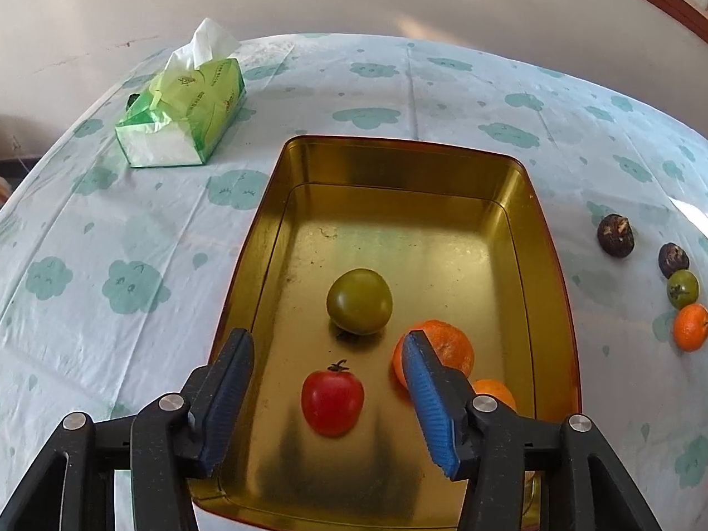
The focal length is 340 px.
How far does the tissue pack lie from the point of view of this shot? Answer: 268 mm
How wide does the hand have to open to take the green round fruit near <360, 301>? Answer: 36 mm
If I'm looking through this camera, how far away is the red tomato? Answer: 153 mm
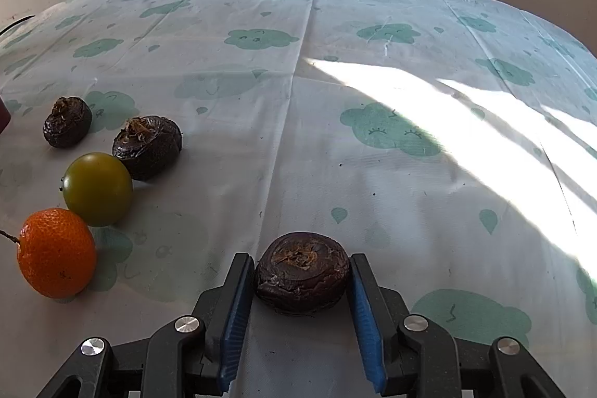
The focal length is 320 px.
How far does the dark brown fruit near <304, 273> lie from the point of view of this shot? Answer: 105 mm
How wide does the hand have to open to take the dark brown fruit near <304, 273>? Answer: 33 mm
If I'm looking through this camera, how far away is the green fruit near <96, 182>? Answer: 121 mm
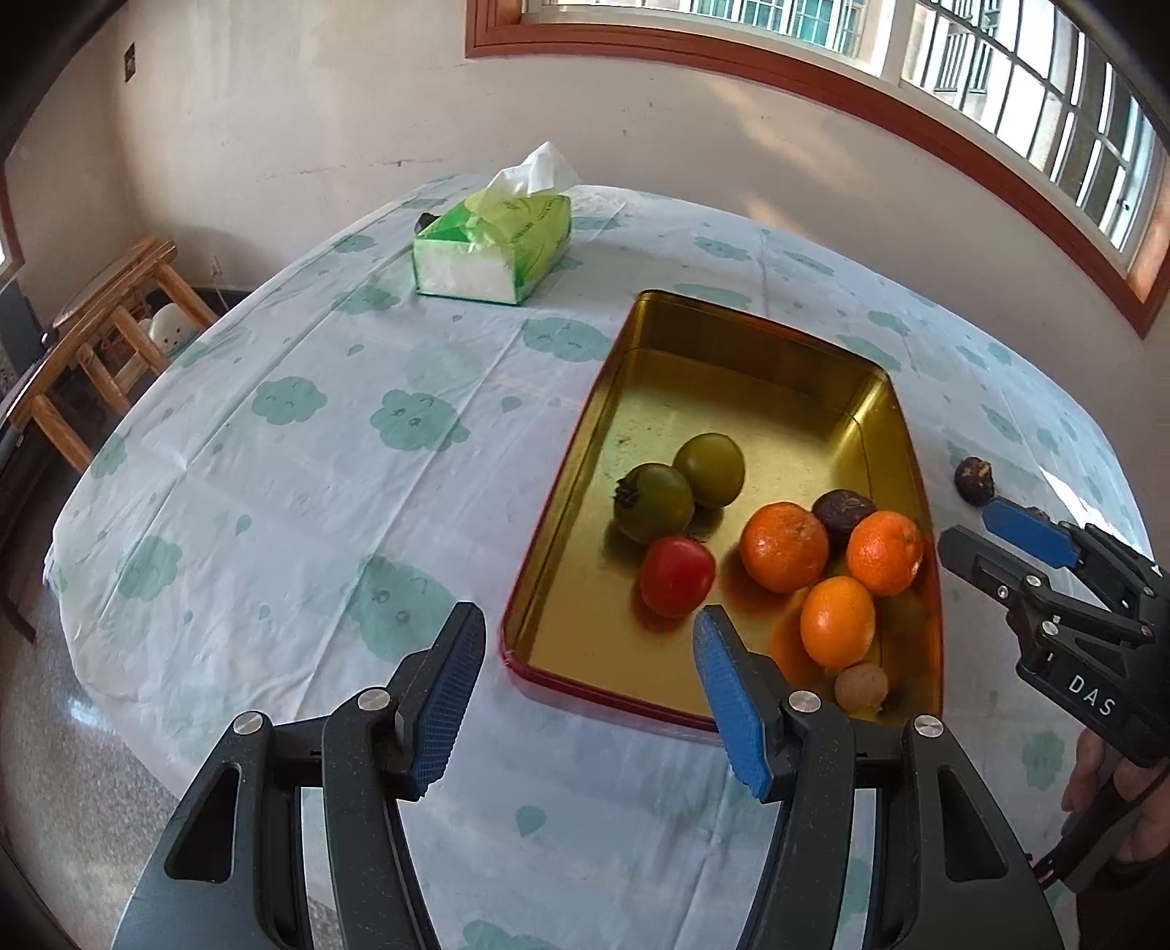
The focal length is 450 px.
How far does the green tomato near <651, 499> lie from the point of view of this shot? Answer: 192 mm
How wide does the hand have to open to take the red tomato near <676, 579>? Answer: 30 mm
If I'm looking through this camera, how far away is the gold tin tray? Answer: 277 mm
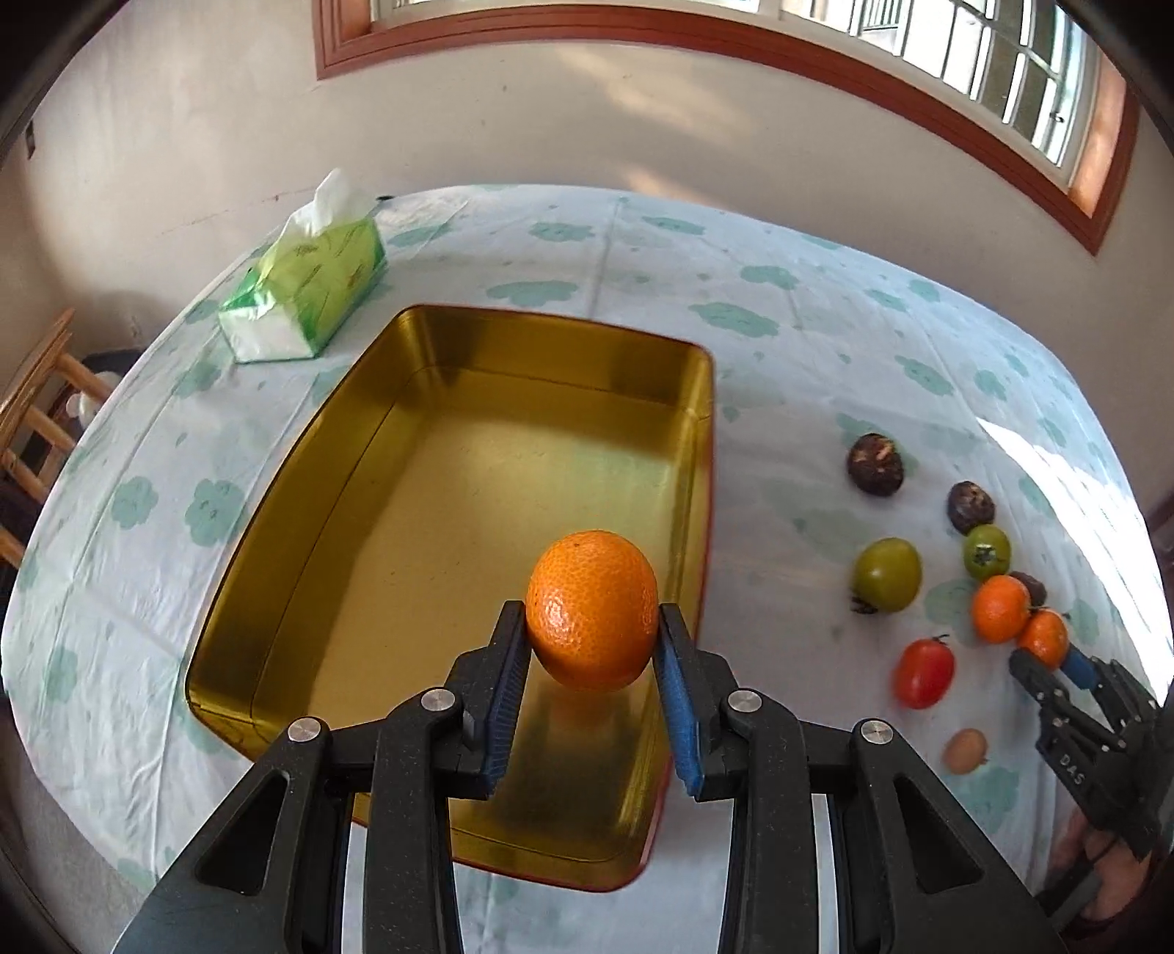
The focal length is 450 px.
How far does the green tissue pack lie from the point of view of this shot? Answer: 240 mm
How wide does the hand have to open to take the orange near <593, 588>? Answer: 32 mm
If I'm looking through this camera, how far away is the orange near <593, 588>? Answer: 101 mm
